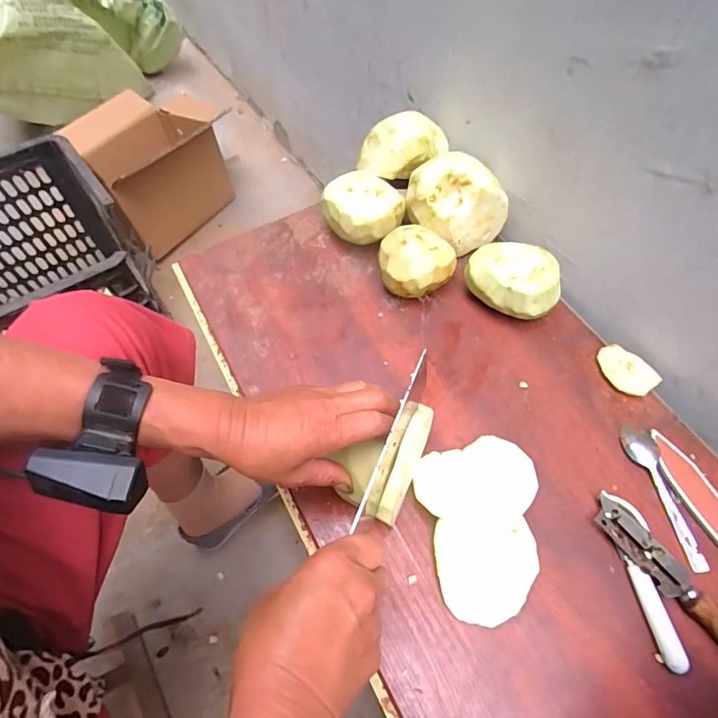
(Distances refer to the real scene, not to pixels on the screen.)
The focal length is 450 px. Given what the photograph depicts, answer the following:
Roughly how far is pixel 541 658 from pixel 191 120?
1099 mm

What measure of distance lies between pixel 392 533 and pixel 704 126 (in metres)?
0.429

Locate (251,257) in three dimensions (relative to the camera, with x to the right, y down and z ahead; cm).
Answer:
(-14.5, -13.7, 60.1)

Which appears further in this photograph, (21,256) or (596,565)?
(21,256)

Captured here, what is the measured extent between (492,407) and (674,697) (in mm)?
279

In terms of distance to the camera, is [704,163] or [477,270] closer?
[704,163]

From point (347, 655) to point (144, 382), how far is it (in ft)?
0.723

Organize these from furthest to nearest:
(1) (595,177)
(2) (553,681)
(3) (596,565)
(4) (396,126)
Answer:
1. (4) (396,126)
2. (1) (595,177)
3. (3) (596,565)
4. (2) (553,681)

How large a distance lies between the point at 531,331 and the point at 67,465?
1.537 ft

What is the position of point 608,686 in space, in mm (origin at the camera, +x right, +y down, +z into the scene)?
(208, 273, 372)

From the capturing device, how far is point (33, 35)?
1.024m

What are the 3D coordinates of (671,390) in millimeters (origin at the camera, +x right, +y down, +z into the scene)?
(344, 34, 492)

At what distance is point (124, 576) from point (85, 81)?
118.8 cm

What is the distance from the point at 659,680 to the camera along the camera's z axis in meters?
0.370

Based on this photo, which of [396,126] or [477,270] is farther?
[396,126]

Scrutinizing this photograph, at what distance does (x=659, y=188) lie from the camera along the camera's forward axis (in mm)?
408

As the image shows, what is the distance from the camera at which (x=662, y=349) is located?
1.583 feet

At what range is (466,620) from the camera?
386 millimetres

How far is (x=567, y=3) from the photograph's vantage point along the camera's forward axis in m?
0.403

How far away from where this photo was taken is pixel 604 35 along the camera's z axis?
0.389 metres

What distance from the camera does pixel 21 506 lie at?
0.339 m

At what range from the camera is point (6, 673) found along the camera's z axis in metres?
0.217

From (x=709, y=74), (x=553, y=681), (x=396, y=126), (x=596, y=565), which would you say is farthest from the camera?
(x=396, y=126)
